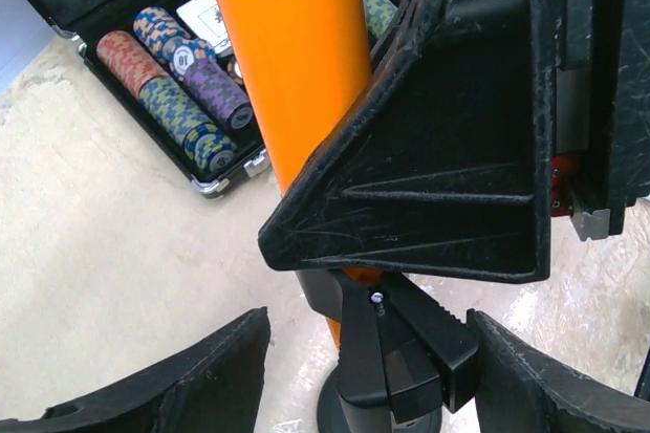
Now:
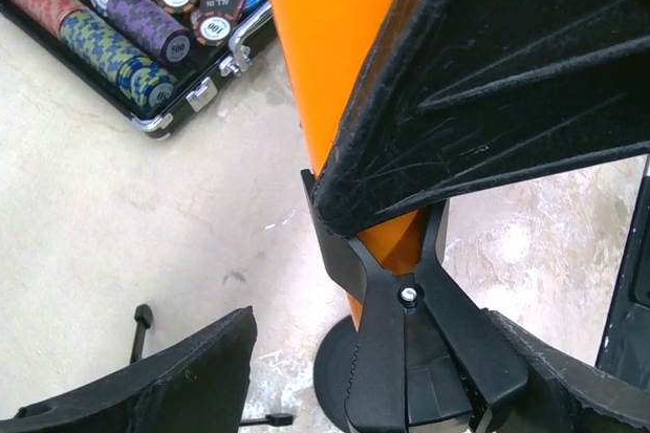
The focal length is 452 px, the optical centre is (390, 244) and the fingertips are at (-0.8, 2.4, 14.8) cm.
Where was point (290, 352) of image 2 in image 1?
[309, 422]
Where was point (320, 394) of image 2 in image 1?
out of view
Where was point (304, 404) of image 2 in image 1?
out of view
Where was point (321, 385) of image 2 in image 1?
out of view
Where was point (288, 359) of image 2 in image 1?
[307, 428]
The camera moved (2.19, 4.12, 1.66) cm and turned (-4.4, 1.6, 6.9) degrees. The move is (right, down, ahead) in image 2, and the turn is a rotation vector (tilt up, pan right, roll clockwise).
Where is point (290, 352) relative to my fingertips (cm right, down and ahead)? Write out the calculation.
In image 1: (309, 422)
Lens distortion: small
Without the rotation = (309, 422) rotated by (4.4, -1.6, -6.9) degrees = (318, 393)
Disparity in y = 393 − 352 = 41 px
Pixels from centre = 393 − 244 = 149 px
Depth = (focal length × move down − pixels from centre × move ahead) ÷ disparity = (452 × 4.12 − 149 × 1.66) ÷ 41 = (1862.24 − 247.34) ÷ 41 = 1614.9 ÷ 41 = 39.4 cm
Right of the camera = (x − centre x) × depth ÷ focal length = (290 − 390) × 39.4 ÷ 452 = -8.7 cm
Down from the camera = (y − centre y) × depth ÷ focal length = (352 − 244) × 39.4 ÷ 452 = 9.4 cm
Offset = (right, down, depth) − fingertips = (-8.7, 9.4, 39.4) − (-0.8, 2.4, 14.8) = (-7.9, 7.0, 24.6) cm
Between the fingers? no
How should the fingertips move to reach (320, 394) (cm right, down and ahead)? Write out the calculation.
In image 1: out of view, so can't triangulate
Depth ≈ 38.2 cm
Right of the camera = (x − centre x) × depth ÷ focal length = (320 − 390) × 38.2 ÷ 452 = -5.9 cm
Down from the camera = (y − centre y) × depth ÷ focal length = (394 − 244) × 38.2 ÷ 452 = 12.7 cm
Offset = (right, down, depth) − fingertips = (-5.9, 12.7, 38.2) − (-0.8, 2.4, 14.8) = (-5.1, 10.3, 23.4) cm
Between the fingers? no
